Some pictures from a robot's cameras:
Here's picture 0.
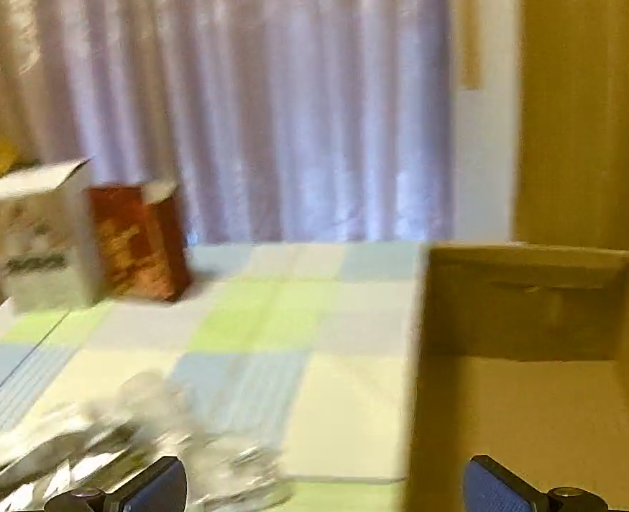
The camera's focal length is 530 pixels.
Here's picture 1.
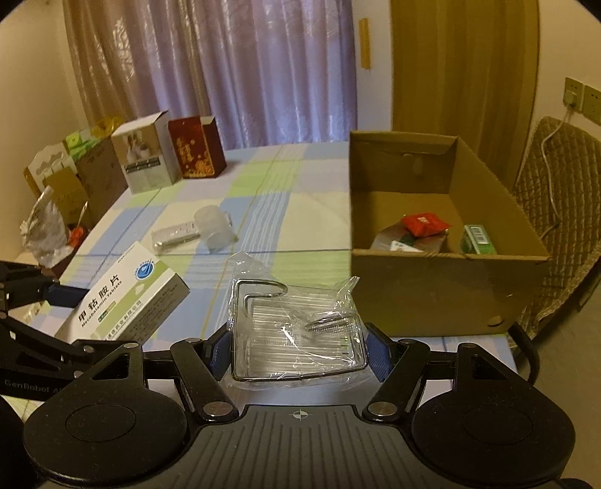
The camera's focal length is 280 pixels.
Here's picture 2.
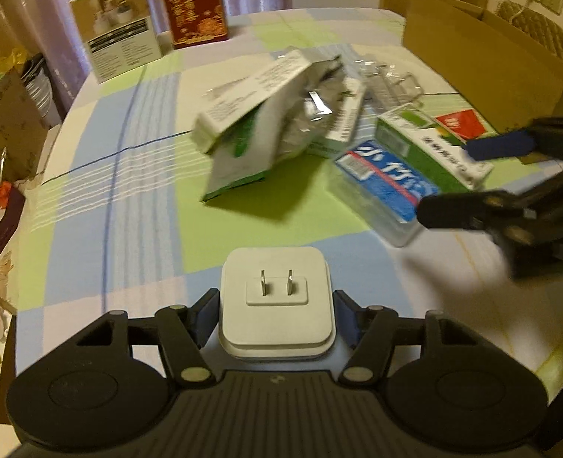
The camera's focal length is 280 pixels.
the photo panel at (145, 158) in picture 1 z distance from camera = 24 inches
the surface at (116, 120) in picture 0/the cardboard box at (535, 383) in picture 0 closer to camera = the cardboard box at (535, 383) in picture 0
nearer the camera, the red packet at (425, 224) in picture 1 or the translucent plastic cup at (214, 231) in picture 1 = the red packet
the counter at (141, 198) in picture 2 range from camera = 9 inches
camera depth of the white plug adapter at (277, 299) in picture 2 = 5 inches
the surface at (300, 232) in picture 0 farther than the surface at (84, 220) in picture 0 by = 43 inches
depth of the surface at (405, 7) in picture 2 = 22 inches
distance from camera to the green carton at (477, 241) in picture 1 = 13 inches
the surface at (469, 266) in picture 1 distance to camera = 8 inches
